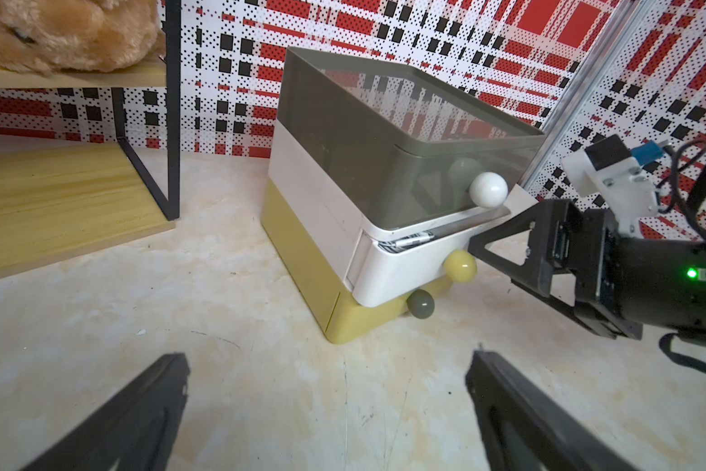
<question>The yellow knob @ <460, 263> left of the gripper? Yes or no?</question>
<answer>No</answer>
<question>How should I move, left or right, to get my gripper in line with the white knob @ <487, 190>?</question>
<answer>Confirmed: right.</answer>
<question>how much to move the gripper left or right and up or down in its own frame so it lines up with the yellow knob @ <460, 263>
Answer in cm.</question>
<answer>The gripper should go 12.5 centimeters right and 9.5 centimeters down.</answer>
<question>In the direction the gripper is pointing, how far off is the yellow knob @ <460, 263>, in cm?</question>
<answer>It's 16.7 centimeters.</answer>
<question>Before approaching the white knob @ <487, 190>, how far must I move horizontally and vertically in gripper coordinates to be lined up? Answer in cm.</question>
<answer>To line the gripper up with the white knob @ <487, 190> in its own frame, it should move 13.0 centimeters right and 2.1 centimeters down.</answer>
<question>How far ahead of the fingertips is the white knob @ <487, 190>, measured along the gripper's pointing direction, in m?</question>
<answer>It's 0.162 meters.</answer>
